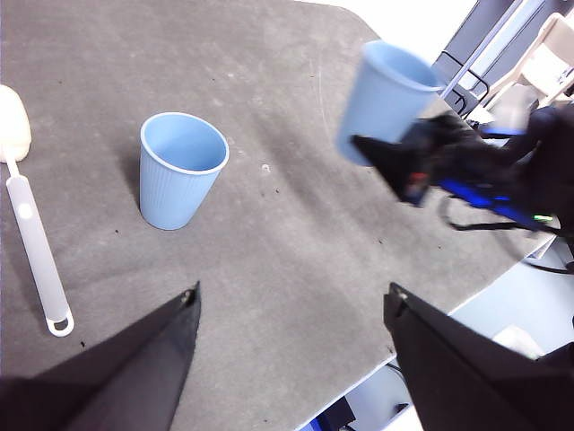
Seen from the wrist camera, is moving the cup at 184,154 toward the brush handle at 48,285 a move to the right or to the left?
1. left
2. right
1. left
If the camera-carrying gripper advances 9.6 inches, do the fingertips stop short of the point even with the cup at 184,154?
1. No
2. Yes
2. Yes
